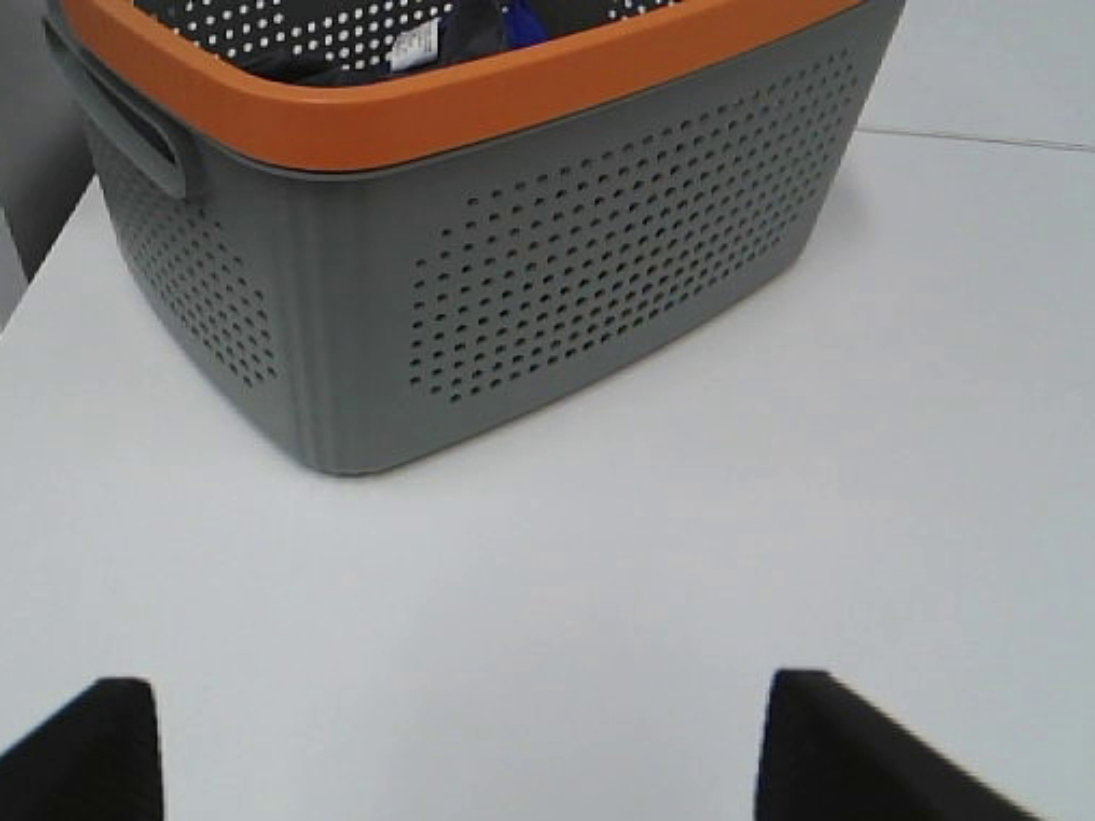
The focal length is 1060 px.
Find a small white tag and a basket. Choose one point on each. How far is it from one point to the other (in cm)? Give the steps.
Small white tag: at (414, 48), depth ≈ 57.8 cm
Basket: at (397, 263), depth ≈ 38.4 cm
Gap in the image plane ≈ 15.4 cm
Depth gap = 57.8 − 38.4 = 19.4 cm
Total distance = √(gap in the image plane² + depth gap²) = √(15.4² + 19.4²) = 24.8 cm
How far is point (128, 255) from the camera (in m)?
0.535
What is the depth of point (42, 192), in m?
0.619
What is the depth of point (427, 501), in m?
0.473
